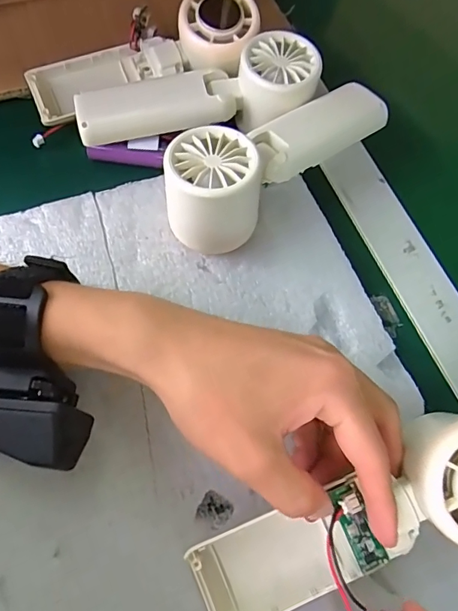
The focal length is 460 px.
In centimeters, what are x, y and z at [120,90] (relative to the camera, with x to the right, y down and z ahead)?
(-7.3, -14.6, 31.2)

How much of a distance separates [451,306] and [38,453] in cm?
26.1

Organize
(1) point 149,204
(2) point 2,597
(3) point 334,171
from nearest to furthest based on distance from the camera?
1. (2) point 2,597
2. (1) point 149,204
3. (3) point 334,171

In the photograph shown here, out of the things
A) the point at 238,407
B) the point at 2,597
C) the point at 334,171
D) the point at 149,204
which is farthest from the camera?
the point at 334,171

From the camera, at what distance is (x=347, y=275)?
0.296 meters

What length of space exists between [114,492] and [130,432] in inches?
1.22

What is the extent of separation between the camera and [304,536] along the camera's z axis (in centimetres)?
22.6

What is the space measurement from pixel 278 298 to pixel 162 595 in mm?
171

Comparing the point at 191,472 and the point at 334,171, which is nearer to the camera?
the point at 191,472

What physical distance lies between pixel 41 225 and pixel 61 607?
0.212 metres

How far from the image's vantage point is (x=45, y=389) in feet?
0.706

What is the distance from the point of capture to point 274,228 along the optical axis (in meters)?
0.306

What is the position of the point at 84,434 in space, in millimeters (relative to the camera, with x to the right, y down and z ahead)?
(-70, 63, 223)

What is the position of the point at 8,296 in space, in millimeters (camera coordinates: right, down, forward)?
(-96, -4, 201)

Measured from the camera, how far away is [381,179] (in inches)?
13.51

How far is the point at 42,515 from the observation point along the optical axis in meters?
0.232

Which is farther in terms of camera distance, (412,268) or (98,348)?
(412,268)

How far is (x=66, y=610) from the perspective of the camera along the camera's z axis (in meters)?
0.217

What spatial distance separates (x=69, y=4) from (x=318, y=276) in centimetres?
32.0

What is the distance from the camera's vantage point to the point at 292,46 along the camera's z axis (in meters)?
0.311

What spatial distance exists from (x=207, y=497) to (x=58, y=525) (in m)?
0.076

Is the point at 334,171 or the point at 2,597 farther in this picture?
the point at 334,171

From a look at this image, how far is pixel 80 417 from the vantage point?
22.0 cm
